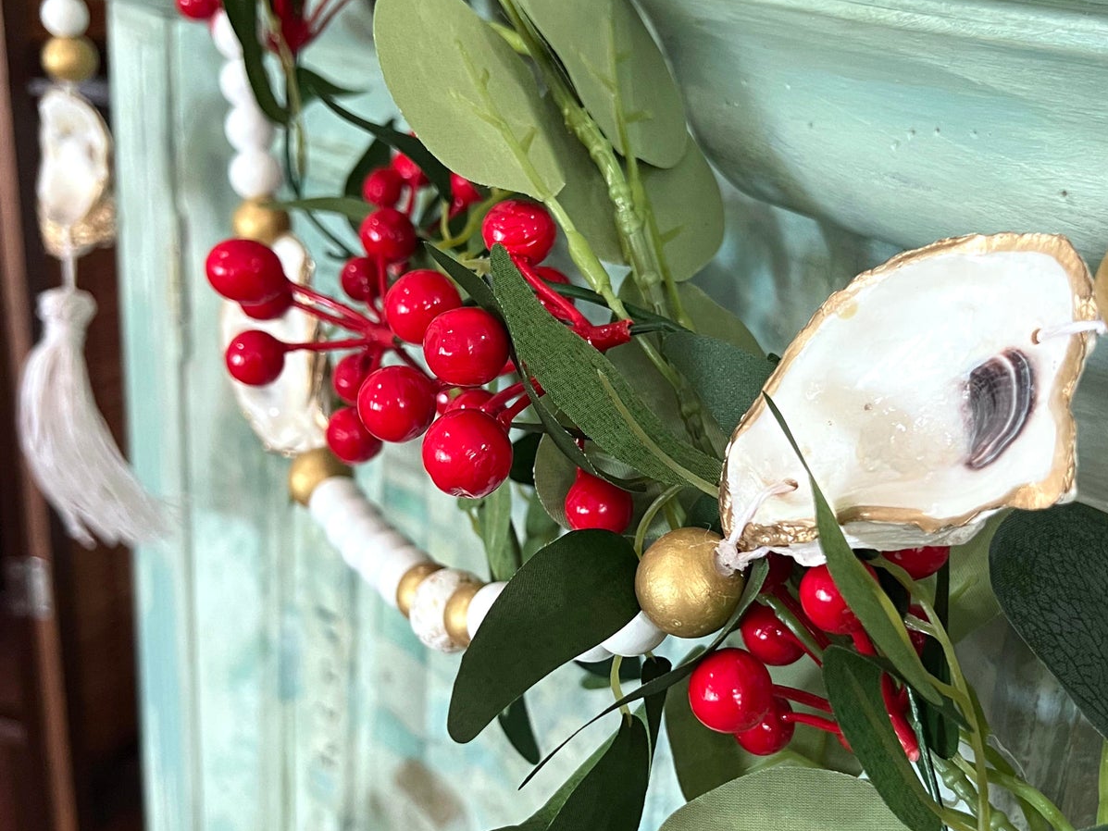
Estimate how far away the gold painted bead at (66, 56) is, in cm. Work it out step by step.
Edge pixels: (40, 60), (98, 60)
Real size ≈ 2.8 cm
Apparent size = 98 − 40 = 58 px
Focal length ≈ 1120 px
Distance = focal length × real size / apparent size = 1120 × 2.8 / 58 = 54.1 cm
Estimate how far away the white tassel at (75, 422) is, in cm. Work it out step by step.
Edge pixels: (47, 289), (139, 544)
Real size ≈ 14.8 cm
Apparent size = √((139 − 47)² + (544 − 289)²) = 271 px
Distance = focal length × real size / apparent size = 1120 × 14.8 / 271 = 61.2 cm
